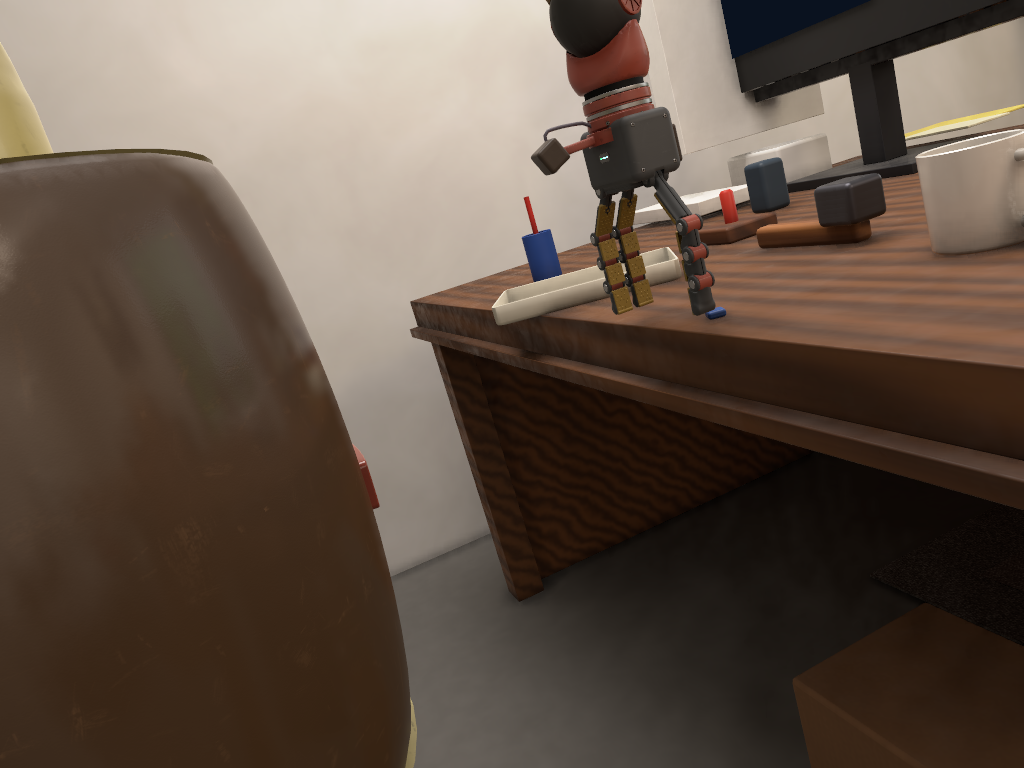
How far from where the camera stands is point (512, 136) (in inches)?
85.11

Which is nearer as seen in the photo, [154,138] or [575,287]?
[575,287]

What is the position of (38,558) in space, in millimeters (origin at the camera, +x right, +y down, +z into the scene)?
(-145, 53, 236)

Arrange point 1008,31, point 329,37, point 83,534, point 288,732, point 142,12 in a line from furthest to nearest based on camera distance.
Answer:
point 1008,31 → point 329,37 → point 142,12 → point 288,732 → point 83,534

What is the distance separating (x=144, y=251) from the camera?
277 mm

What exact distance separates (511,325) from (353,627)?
2.854 ft

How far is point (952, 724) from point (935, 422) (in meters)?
0.581

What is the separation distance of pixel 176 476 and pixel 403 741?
7.78 inches

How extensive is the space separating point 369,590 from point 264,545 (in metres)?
0.079

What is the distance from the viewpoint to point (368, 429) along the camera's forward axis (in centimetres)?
211.8

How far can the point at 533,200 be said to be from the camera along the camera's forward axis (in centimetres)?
220.8

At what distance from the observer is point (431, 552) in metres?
2.229

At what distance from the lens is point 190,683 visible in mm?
266

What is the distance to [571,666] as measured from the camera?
156.1cm

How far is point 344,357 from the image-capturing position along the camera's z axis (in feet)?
6.791

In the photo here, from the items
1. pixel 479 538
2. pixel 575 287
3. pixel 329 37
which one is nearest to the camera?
pixel 575 287

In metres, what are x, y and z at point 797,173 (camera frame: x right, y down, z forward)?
(0.666, -0.491, 1.801)

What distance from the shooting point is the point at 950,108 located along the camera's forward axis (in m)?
2.728

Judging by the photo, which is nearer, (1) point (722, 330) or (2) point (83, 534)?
(2) point (83, 534)

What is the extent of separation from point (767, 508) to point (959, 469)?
5.135 feet

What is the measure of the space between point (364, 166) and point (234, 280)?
181.1 cm

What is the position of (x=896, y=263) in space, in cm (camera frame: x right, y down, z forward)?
(37.8, -11.9, 76.0)

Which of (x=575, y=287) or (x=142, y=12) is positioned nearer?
(x=575, y=287)
